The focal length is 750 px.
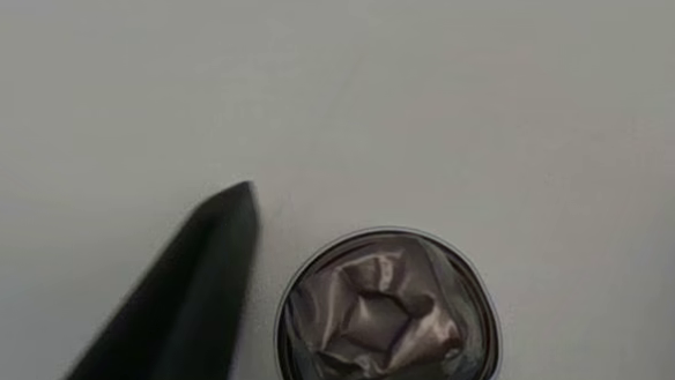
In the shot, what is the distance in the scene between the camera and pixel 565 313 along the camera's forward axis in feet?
0.391

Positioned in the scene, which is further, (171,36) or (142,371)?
(171,36)

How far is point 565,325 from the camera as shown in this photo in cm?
11.9

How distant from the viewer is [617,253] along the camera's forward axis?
12.2 centimetres

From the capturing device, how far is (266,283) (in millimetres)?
127

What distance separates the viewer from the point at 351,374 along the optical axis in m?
0.093

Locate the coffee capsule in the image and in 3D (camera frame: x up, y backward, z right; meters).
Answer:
(386, 340), at (-0.019, -0.094, 0.006)

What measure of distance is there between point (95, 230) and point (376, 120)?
5.1 cm

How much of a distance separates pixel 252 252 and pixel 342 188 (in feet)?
0.063

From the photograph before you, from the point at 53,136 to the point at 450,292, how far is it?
79 mm

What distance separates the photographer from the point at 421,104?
135mm

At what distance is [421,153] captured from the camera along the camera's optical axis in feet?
0.432

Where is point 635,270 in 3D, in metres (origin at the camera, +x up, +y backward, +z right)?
(-0.014, -0.120, 0.051)

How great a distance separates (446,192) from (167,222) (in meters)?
0.048

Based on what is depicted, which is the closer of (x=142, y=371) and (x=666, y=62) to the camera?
(x=142, y=371)

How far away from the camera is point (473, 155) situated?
0.130 m

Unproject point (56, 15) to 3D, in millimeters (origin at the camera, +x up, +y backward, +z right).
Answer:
(31, -148, -50)

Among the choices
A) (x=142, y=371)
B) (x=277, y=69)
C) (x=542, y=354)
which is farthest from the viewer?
(x=277, y=69)
